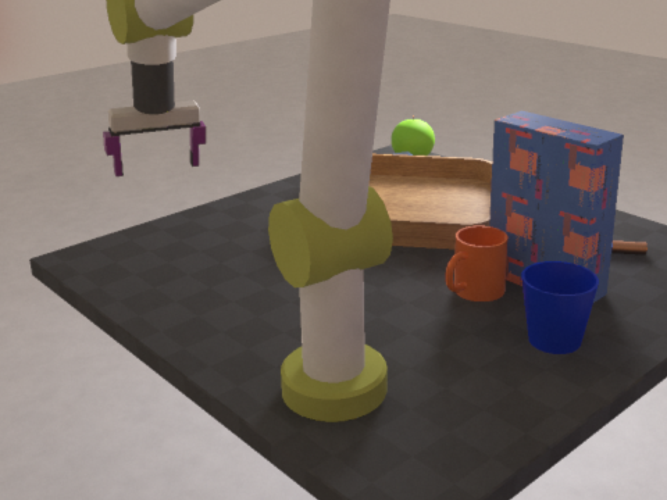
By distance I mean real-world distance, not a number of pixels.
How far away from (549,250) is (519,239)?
1.92 inches

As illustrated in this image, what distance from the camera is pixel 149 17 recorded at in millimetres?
1105

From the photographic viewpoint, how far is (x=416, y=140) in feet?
5.169

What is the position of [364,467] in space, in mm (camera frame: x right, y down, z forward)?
(31, 209, 830)

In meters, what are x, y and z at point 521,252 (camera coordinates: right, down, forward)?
(0.253, 0.003, 1.132)

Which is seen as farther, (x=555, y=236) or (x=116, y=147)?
(x=116, y=147)

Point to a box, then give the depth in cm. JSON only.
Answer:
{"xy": [555, 193], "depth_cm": 106.0}

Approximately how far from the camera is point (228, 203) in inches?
57.10

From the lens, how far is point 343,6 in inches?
27.20

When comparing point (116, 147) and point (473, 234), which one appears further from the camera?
point (116, 147)

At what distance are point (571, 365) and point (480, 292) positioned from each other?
17.7 centimetres

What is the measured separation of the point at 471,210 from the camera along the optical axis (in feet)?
4.552

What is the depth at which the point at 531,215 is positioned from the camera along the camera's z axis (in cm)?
110.0

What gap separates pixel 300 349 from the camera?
95.9 cm

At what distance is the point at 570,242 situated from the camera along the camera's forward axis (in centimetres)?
106.6

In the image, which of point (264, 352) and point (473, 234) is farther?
point (473, 234)

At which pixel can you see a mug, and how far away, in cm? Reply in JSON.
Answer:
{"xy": [478, 264], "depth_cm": 109.4}

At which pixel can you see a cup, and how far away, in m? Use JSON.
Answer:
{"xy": [553, 311], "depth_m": 0.965}

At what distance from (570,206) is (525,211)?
0.233 ft

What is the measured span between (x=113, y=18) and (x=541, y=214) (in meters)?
0.642
